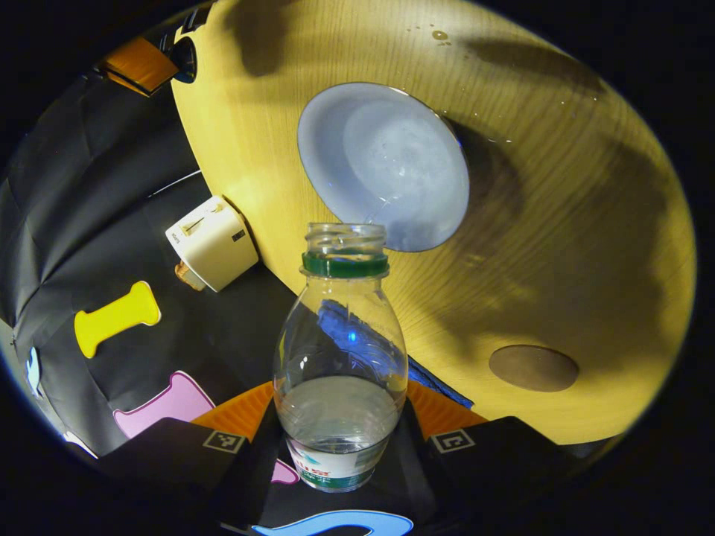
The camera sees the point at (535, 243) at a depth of 9.8cm.
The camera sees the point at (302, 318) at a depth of 8.9cm.
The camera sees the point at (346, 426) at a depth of 7.6cm.
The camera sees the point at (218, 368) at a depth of 36.7cm.
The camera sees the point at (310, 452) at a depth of 7.3cm.
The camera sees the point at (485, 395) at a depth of 25.2cm.
